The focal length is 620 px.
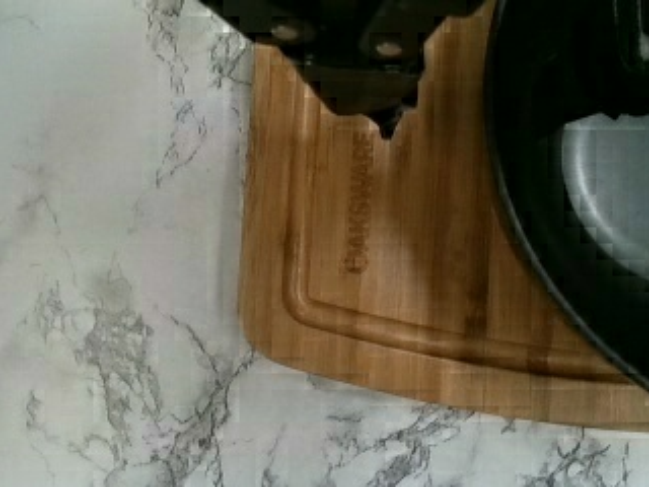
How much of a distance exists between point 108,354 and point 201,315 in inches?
1.48

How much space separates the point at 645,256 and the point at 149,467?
0.193 meters

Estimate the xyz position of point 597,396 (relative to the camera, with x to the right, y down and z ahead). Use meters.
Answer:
(0.091, 0.051, 0.206)

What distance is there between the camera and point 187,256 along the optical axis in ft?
0.785

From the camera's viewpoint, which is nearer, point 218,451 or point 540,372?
point 540,372

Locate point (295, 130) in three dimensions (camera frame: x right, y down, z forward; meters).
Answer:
(-0.010, -0.040, 0.221)

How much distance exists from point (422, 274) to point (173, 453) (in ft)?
0.370

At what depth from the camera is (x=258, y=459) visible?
231 mm

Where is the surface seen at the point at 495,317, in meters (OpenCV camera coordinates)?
(0.058, 0.025, 0.211)

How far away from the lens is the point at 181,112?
0.244m

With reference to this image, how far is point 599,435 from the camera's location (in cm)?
22.4

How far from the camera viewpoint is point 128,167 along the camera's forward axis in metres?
0.244

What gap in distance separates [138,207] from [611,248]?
6.81 inches

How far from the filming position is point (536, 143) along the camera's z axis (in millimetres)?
209

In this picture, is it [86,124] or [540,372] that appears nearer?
[540,372]

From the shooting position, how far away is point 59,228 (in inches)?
9.62

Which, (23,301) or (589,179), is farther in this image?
(23,301)

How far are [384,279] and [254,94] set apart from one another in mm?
80

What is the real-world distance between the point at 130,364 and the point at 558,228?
162 mm

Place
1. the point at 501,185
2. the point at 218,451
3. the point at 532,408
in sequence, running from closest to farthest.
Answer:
the point at 501,185 → the point at 532,408 → the point at 218,451

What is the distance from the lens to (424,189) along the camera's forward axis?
8.51 inches

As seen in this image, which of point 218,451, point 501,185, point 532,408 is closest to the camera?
point 501,185

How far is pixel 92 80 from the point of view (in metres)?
0.248
